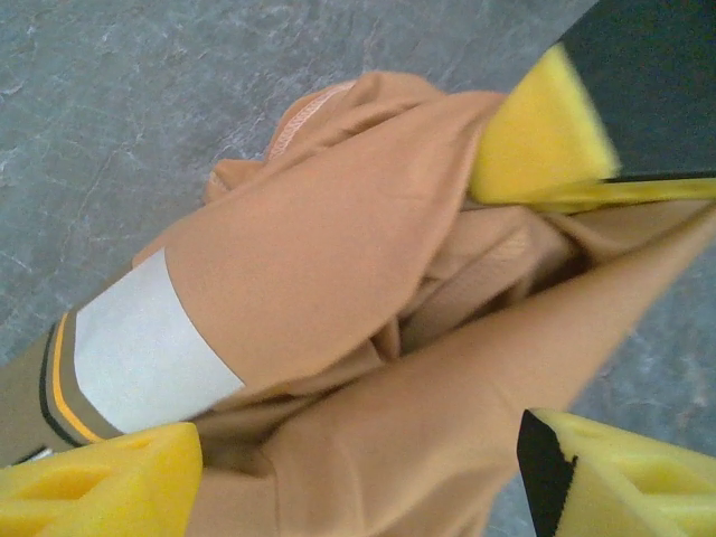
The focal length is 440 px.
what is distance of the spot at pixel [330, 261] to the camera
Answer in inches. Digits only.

5.2

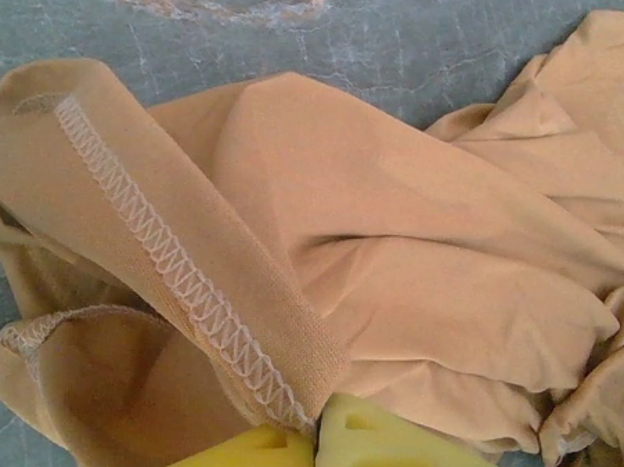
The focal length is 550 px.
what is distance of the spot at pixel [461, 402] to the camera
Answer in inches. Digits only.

9.9

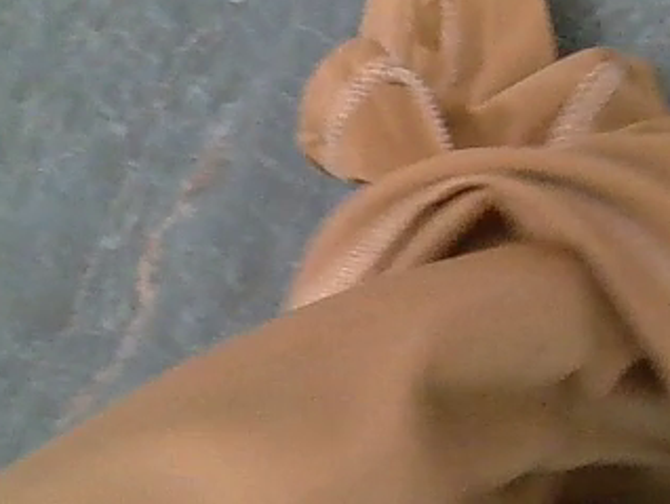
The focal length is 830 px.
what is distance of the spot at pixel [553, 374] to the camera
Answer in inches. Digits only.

5.3

